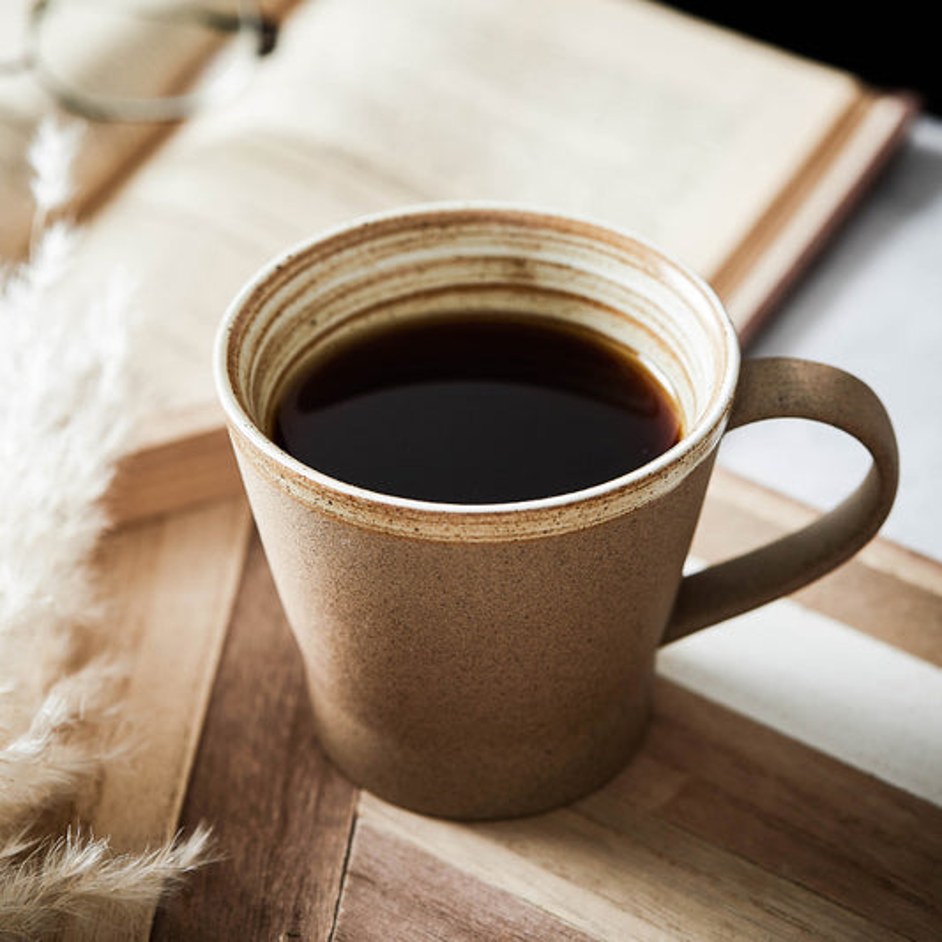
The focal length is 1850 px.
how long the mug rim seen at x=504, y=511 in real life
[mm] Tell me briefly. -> 87 mm, roughly.
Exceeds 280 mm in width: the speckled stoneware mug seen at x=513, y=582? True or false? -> False.
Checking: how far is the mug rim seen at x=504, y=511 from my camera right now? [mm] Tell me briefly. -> 302 mm, roughly.
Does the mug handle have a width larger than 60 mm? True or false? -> False.
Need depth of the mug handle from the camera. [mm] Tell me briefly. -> Roughly 357 mm from the viewpoint.
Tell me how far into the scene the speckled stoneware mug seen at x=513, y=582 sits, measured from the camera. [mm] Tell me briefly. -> Approximately 315 mm.
